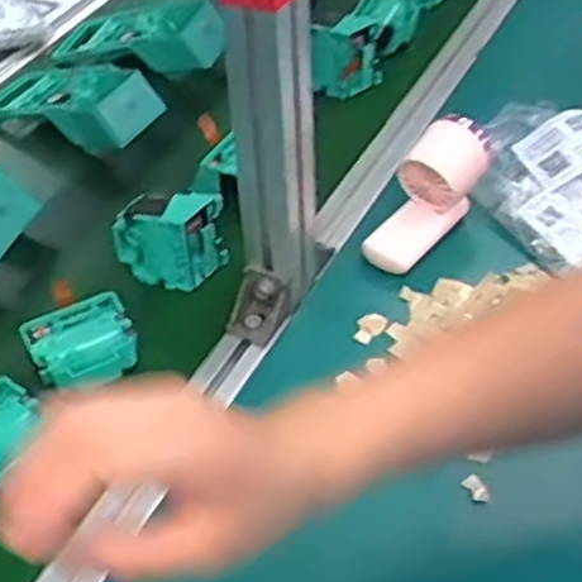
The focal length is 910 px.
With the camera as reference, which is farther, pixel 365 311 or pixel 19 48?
pixel 19 48

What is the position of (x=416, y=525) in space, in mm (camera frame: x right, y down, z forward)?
(84, 157, 608)

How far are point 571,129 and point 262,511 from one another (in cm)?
53.5

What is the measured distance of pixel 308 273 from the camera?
0.704 metres

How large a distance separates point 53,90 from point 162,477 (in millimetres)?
653

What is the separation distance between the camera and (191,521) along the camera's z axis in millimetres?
345

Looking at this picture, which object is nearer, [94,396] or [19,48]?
[94,396]

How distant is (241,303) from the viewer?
704mm

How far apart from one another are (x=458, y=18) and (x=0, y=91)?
509mm

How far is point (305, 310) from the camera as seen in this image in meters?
0.729

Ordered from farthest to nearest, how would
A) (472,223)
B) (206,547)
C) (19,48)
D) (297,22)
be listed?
1. (19,48)
2. (472,223)
3. (297,22)
4. (206,547)

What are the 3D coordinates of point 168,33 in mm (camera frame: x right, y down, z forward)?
(-127, -267, 944)

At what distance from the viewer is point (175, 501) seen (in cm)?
34.2

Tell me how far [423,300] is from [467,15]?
18.37 inches

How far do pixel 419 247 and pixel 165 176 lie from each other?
0.259 m

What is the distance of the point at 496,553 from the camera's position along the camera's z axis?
0.609 meters

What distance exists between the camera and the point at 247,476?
1.139ft

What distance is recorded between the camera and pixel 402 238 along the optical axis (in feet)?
2.424

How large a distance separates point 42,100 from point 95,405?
617mm

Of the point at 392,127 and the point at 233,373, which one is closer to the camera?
the point at 233,373

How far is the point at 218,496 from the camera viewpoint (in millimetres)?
345

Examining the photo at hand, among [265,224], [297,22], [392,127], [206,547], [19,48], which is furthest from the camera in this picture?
[19,48]

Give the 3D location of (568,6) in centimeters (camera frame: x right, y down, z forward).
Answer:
(31.0, -31.7, 102.9)
